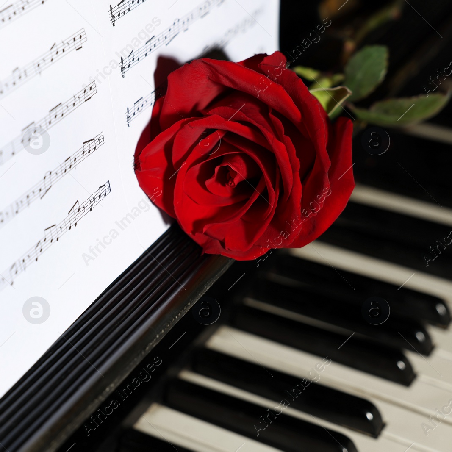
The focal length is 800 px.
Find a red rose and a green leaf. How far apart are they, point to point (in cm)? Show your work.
Red rose: pixel (245, 158), depth ≈ 26.6 cm
Green leaf: pixel (403, 109), depth ≈ 33.8 cm
Difference in the image plane ≈ 8.2 cm
Depth difference = 33.8 - 26.6 = 7.2 cm
Distance = sqrt(difference in the image plane^2 + depth difference^2) = sqrt(8.2^2 + 7.2^2) = 10.9 cm
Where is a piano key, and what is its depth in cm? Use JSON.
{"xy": [290, 390], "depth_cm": 32.3}
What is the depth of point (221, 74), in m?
0.258
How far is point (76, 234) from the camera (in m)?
0.249
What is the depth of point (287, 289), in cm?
35.7
